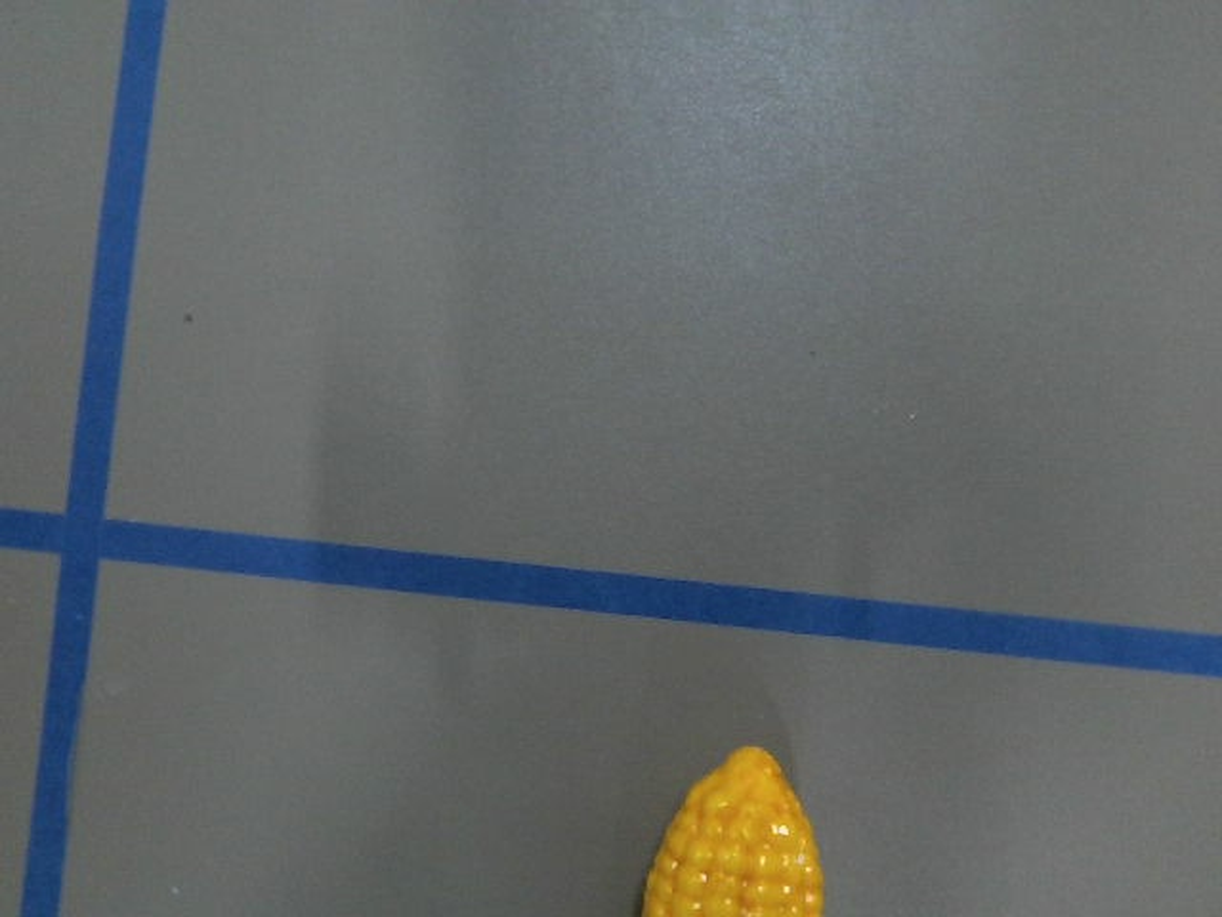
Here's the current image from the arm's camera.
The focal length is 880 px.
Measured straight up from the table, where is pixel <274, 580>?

Approx. 0.0 cm.

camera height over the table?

Approx. 21.6 cm.

